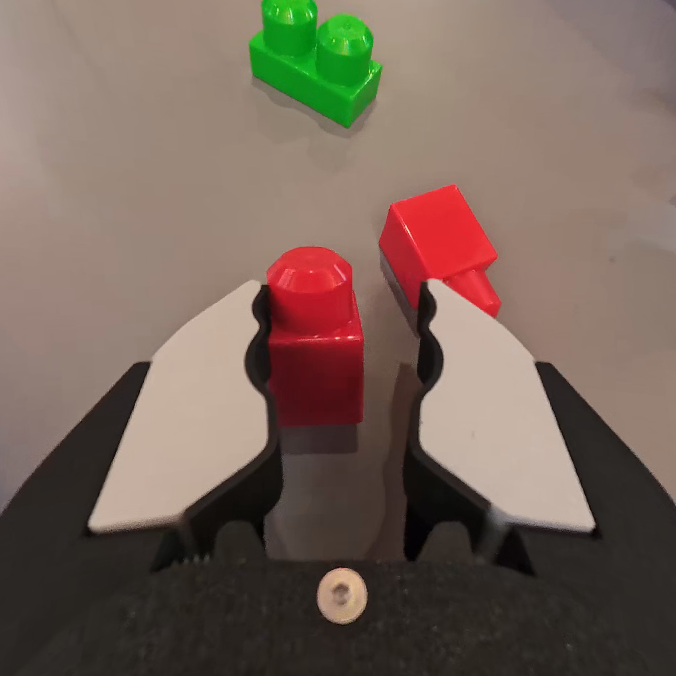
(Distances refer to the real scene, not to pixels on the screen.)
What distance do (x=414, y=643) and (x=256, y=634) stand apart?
1.8cm

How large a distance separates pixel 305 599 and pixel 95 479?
0.041 m

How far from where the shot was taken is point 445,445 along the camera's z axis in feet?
0.240

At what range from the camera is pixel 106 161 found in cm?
19.4

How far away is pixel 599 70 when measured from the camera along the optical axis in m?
0.240

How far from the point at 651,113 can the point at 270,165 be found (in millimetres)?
231

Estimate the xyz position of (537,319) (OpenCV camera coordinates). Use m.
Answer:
(0.094, -0.009, 0.186)

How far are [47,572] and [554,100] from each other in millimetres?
296

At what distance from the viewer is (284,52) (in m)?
0.196

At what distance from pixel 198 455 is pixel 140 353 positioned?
0.113 meters

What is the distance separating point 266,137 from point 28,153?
0.112 meters

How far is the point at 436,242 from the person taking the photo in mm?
159

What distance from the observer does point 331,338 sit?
0.423 ft

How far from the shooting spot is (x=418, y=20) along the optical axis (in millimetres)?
241

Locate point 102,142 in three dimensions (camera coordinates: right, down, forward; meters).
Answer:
(-0.116, -0.097, 0.197)

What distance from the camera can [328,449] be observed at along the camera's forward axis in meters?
0.163

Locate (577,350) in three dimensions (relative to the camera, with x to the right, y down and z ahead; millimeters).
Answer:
(110, 5, 183)

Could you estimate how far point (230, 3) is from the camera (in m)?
0.233
